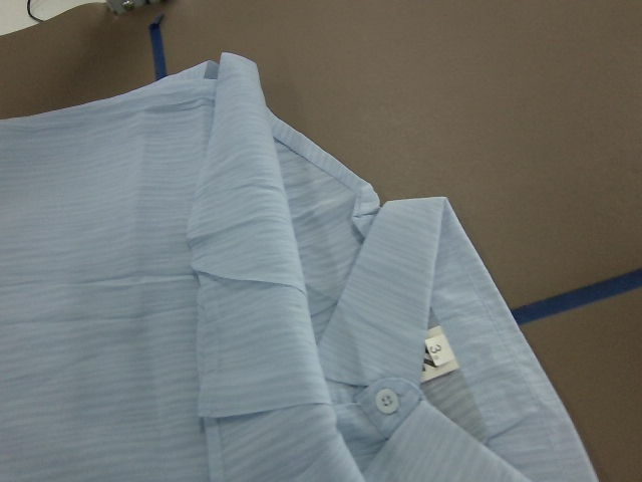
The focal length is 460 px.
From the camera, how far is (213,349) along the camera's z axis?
0.893 feet

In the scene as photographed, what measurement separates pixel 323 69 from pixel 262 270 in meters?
0.182

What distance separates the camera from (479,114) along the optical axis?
33.5 cm

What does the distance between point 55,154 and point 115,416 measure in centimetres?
21.9

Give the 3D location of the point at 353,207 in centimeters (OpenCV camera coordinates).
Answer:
(2.1, -2.2, 31.2)

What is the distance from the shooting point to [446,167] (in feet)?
1.043

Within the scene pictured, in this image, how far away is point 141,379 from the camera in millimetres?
270

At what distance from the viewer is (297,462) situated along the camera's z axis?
23.5 cm

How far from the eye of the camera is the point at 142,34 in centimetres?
42.1

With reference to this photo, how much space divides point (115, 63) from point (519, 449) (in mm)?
421

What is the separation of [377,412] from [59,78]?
38.6 cm

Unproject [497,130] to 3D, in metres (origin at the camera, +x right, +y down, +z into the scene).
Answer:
(0.123, -0.077, 0.327)

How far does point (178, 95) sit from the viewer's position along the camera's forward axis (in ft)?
1.240

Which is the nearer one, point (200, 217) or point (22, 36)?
point (200, 217)

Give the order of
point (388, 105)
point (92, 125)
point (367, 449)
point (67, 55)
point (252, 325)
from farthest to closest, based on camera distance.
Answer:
point (67, 55), point (92, 125), point (388, 105), point (252, 325), point (367, 449)

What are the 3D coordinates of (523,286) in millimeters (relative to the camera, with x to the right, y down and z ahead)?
(118, 28, 272)

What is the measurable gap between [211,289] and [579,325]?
0.216 meters

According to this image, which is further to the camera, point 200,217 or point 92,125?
point 92,125

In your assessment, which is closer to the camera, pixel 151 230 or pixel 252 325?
pixel 252 325

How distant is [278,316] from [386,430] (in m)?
0.087

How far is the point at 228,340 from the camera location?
0.273m

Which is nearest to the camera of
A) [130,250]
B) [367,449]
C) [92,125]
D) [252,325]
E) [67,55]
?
[367,449]

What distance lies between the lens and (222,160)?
13.02 inches
